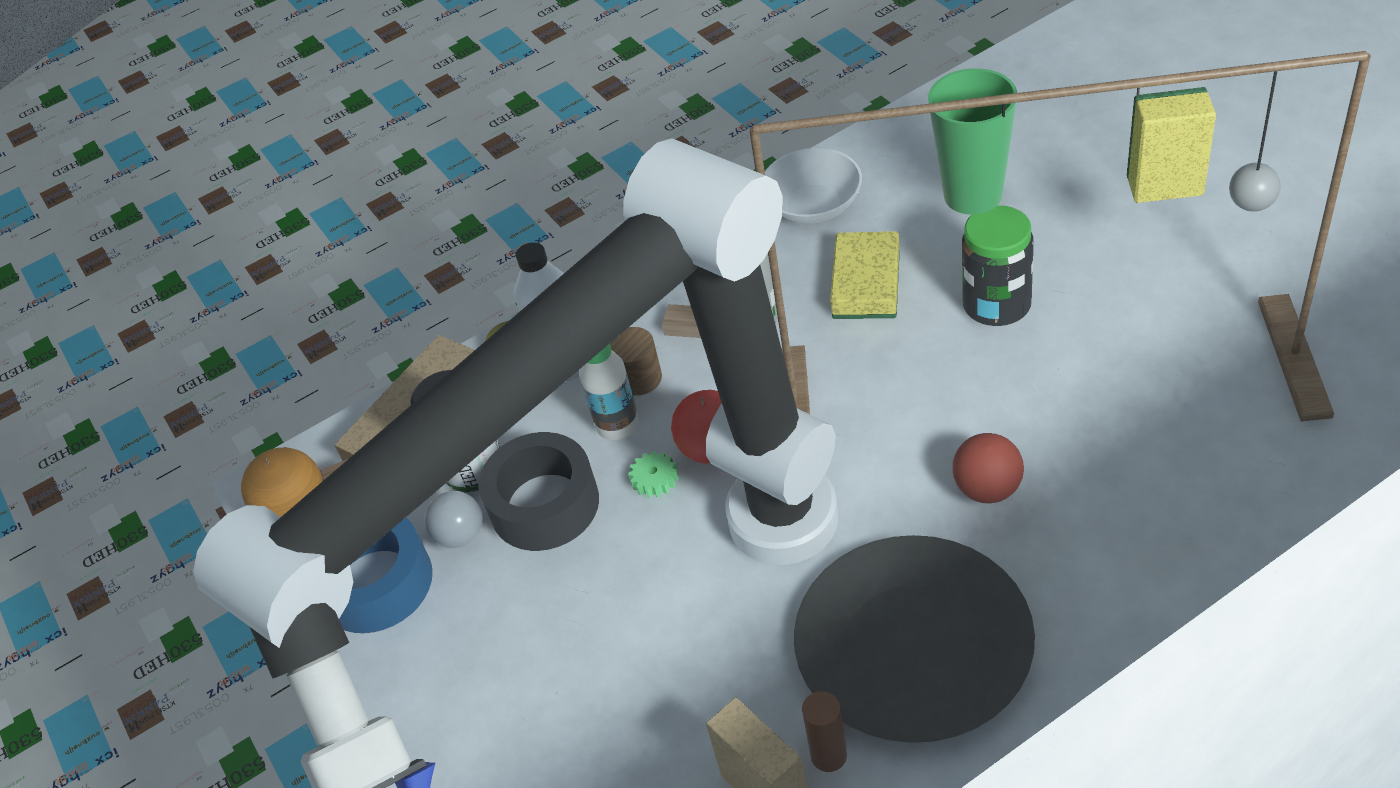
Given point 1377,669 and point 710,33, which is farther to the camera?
point 710,33

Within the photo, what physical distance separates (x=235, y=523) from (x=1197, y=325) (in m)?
0.97

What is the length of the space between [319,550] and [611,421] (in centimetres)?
46.3

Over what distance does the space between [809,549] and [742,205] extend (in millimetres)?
443

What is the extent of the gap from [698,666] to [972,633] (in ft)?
0.81

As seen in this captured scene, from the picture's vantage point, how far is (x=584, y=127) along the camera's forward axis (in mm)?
3280

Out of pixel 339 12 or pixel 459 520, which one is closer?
pixel 459 520

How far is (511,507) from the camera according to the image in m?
1.44

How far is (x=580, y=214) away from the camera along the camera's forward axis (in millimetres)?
3095

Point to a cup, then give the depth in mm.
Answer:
(972, 143), 1263 mm

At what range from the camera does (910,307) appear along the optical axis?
5.259 ft

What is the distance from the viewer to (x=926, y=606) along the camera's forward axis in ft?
4.45

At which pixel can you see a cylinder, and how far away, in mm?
(824, 731), 1213 mm

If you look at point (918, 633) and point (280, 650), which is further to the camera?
point (918, 633)

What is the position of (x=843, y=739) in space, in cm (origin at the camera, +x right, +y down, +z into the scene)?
(12.0, 28.9, 124.6)

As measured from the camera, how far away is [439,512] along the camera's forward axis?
1442mm

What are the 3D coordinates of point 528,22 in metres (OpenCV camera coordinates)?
(-0.412, -0.892, 3.572)

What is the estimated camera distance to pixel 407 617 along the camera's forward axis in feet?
4.71

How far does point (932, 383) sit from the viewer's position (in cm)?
153.0
